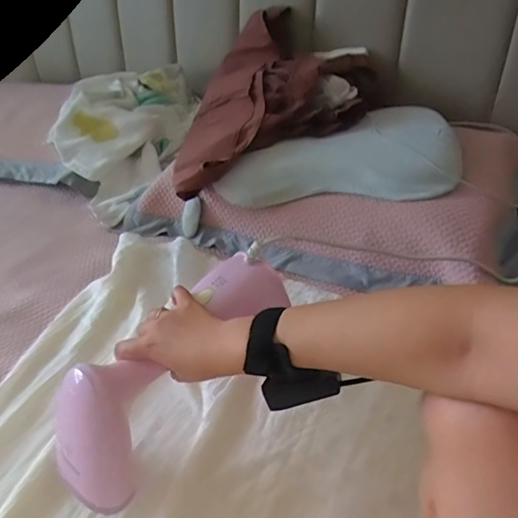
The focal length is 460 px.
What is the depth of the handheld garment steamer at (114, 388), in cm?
47.4
